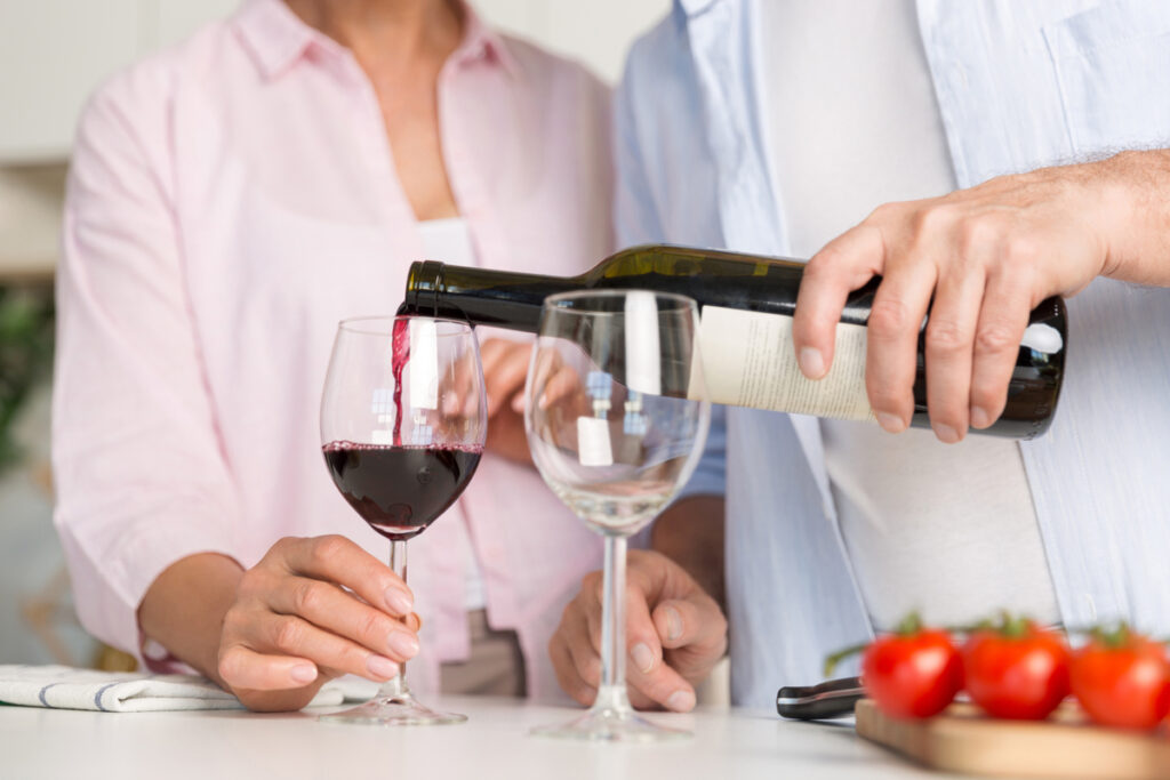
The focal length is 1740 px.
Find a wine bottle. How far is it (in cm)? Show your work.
Position in the image: (750, 329)
Endpoints: (413, 268), (1059, 385)
Apparent size = sqrt((1059 - 413)^2 + (385 - 268)^2) = 657 px
True size ≈ 32.6 cm
Distance from the camera = focal length * true size / apparent size = 1740 * 32.6 / 657 = 86.3 cm
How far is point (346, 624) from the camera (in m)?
0.86
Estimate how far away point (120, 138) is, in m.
1.25
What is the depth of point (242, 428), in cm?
123.7
